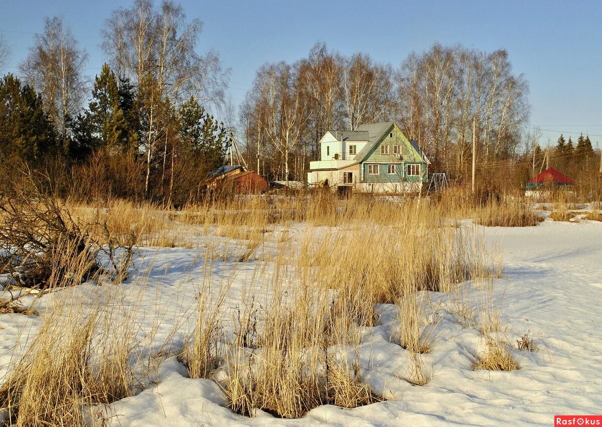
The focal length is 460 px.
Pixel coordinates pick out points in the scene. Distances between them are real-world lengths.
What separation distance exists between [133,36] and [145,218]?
55.8ft

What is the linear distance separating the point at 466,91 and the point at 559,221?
74.2 ft

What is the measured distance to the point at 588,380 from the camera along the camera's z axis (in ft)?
9.18

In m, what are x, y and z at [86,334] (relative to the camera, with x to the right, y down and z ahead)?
(-1.23, 0.70, 2.65)

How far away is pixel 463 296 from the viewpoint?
4.79 metres

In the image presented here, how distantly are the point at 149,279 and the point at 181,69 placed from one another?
66.4 ft

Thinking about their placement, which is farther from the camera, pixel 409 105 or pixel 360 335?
pixel 409 105

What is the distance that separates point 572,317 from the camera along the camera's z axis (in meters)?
4.18

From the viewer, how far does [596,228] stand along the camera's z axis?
13.4 meters

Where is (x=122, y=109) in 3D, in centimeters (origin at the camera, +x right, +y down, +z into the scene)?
(-746, -434, 1923)

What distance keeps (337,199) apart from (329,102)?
2575 centimetres

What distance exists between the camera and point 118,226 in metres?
8.27

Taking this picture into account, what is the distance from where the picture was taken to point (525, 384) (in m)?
2.82

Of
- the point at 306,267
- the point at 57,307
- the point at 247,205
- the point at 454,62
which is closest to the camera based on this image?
the point at 57,307

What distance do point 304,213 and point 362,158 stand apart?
26915 mm

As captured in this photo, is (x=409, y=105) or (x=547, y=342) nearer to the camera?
(x=547, y=342)

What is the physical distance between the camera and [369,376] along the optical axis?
9.61 feet

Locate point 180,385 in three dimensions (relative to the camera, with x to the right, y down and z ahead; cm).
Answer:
(-69, 99, 266)

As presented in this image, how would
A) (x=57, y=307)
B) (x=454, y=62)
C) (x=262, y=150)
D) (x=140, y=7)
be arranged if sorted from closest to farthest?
(x=57, y=307), (x=140, y=7), (x=454, y=62), (x=262, y=150)

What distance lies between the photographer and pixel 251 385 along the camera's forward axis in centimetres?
267

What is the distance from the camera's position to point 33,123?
60.8 ft

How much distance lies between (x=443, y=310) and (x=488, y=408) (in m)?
1.92

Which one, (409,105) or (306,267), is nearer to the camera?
(306,267)
